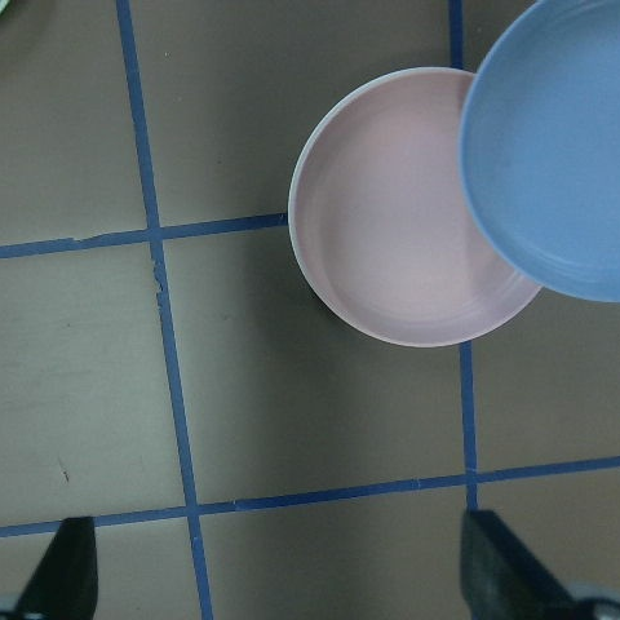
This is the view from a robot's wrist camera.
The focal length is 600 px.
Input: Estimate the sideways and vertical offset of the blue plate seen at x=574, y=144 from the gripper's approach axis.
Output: Right: 22.6 cm and up: 14.5 cm.
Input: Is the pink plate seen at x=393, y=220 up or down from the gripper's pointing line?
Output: Up.
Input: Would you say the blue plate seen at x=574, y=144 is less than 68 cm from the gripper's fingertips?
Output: Yes.
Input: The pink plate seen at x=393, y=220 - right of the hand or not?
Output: Yes.
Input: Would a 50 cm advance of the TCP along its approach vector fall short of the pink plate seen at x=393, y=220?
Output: No.
